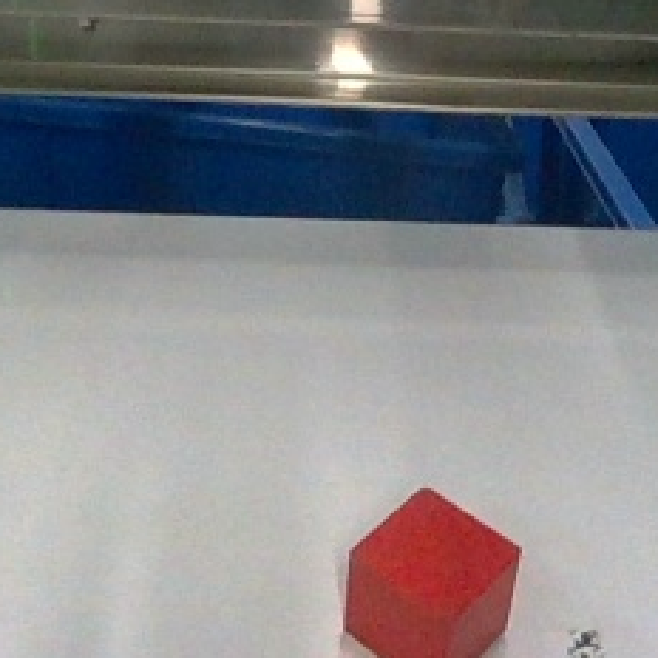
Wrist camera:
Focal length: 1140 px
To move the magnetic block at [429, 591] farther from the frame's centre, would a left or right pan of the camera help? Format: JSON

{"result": "left"}

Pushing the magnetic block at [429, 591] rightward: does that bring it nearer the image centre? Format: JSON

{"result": "no"}

